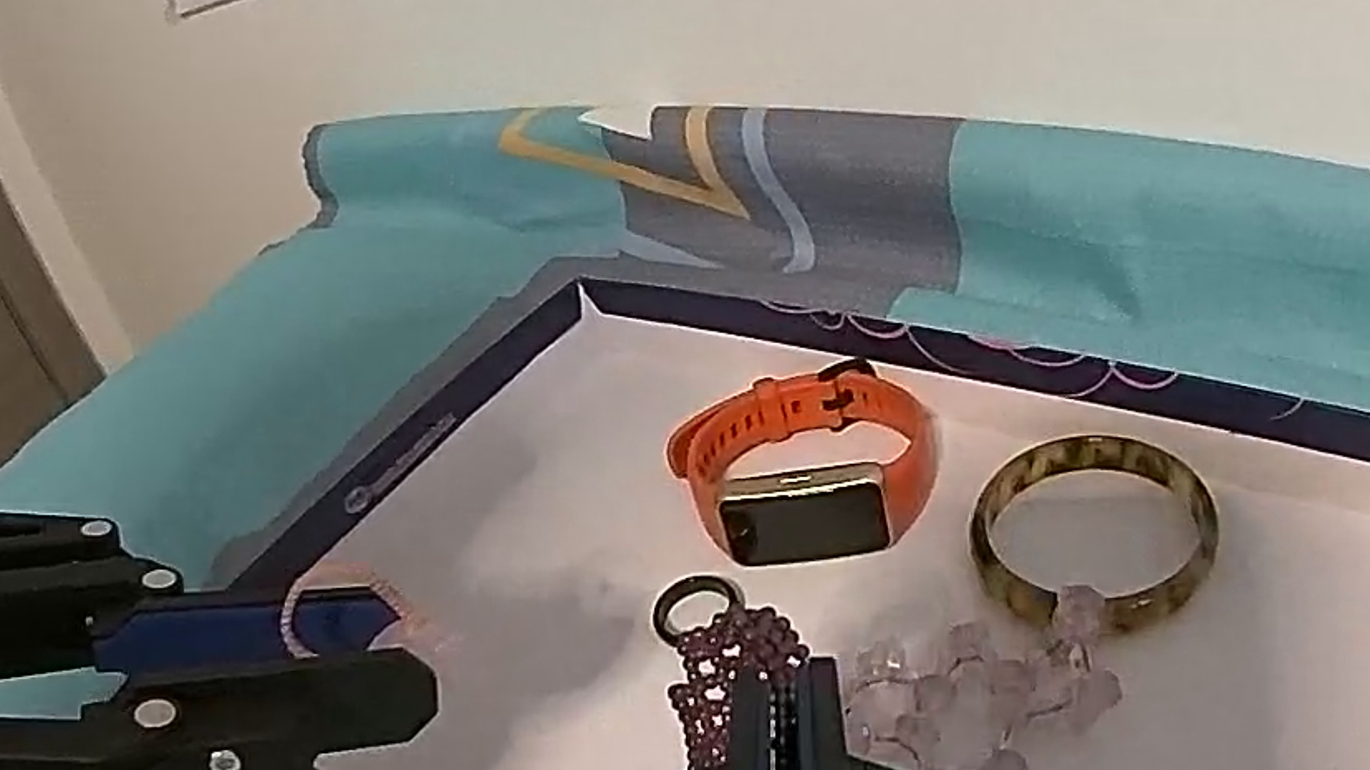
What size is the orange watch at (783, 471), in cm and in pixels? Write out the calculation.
Actual span ≈ 6.4 cm
Edges: (692, 491), (937, 440)
Span in the image = √((937 − 692)² + (491 − 440)²) = 250 px
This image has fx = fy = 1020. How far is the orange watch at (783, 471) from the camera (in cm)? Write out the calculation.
Depth = focal length × actual span ÷ span in the image = 1020 × 6.4 ÷ 250 = 26.1 cm
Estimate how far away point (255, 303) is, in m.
0.486
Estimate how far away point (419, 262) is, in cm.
48.2
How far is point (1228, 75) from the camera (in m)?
0.285
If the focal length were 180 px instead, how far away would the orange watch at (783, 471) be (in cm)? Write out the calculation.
Depth = focal length × actual span ÷ span in the image = 180 × 6.4 ÷ 250 = 4.6 cm
